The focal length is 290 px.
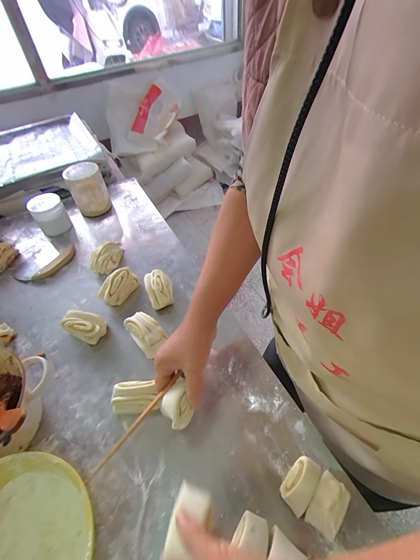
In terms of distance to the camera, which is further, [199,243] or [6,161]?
[199,243]

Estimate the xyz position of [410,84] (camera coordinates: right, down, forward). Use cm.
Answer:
(7.3, -7.1, 10.5)

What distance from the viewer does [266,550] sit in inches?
13.68

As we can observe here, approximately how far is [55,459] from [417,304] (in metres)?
0.434

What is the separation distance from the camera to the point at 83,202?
0.812 m

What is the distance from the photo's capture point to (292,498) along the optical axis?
1.236ft

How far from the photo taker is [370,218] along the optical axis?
133mm

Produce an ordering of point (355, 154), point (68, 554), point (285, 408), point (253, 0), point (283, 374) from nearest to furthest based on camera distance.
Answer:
point (355, 154)
point (253, 0)
point (68, 554)
point (285, 408)
point (283, 374)

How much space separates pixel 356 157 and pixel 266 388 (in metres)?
0.442

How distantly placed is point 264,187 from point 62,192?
2.929 feet

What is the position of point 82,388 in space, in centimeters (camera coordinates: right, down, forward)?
(-22.9, 19.5, 51.5)

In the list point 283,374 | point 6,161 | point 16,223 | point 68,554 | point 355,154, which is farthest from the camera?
point 6,161

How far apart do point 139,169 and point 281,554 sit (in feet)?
6.724

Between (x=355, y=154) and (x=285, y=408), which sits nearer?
(x=355, y=154)

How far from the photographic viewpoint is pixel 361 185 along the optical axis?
0.132 meters

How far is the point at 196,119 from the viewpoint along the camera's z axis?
7.235ft

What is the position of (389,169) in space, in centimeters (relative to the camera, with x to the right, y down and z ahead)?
(7.6, -4.7, 12.0)

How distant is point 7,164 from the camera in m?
1.001

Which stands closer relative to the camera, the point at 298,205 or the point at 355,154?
the point at 355,154

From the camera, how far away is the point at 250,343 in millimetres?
558

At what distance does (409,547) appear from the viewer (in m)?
0.217

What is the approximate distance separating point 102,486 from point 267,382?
0.301 meters

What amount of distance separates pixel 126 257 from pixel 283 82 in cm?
59.8
